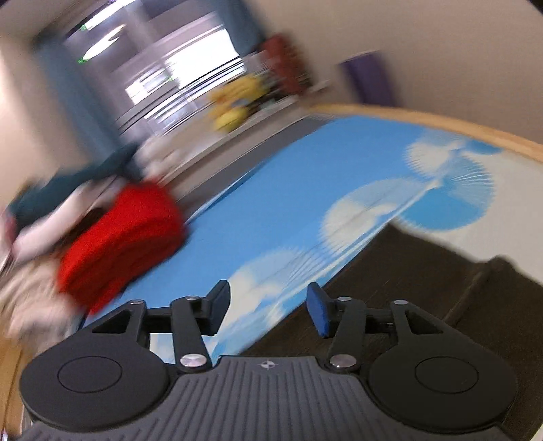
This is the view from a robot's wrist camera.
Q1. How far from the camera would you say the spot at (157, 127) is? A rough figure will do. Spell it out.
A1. One hundred eighty-six centimetres

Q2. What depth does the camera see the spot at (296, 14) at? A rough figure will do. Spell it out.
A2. One hundred one centimetres

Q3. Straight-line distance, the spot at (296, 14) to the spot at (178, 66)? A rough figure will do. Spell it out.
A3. One hundred fifteen centimetres

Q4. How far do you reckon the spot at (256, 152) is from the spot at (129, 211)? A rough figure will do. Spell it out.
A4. Sixty-seven centimetres

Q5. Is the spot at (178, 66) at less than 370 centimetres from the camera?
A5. Yep

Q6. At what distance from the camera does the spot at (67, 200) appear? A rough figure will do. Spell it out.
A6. Seventy-four centimetres

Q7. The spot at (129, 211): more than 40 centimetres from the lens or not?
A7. Yep

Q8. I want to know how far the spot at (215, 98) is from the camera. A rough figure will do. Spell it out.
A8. One hundred twenty-nine centimetres

